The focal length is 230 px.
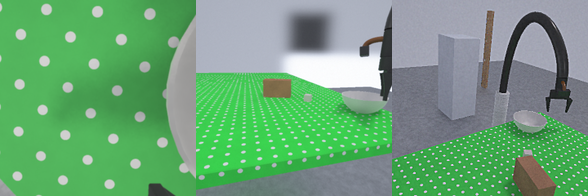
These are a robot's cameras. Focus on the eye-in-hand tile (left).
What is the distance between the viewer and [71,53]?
18.4 cm

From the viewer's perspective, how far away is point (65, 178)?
0.641ft

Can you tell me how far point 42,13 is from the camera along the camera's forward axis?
7.09 inches

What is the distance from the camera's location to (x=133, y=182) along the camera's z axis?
0.645 ft

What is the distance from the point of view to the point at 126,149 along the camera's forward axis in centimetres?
19.3

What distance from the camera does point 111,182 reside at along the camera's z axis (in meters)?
0.20

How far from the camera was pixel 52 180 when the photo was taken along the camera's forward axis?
19.5cm

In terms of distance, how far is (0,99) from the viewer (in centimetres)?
18.7

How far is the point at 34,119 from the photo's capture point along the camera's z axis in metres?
0.19
